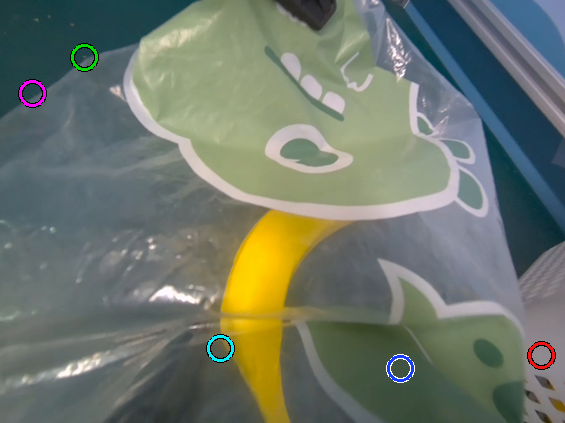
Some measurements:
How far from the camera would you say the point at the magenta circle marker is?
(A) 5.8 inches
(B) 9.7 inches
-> (A)
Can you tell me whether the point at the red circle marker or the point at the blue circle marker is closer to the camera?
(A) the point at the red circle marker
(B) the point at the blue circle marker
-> (B)
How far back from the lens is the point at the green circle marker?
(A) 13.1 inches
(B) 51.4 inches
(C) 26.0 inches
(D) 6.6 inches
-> (D)
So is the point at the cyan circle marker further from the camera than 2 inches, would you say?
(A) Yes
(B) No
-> (A)
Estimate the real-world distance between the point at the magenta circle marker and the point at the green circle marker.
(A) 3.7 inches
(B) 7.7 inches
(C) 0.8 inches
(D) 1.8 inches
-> (D)
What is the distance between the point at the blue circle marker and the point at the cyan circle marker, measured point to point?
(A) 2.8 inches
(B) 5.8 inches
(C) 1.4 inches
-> (A)
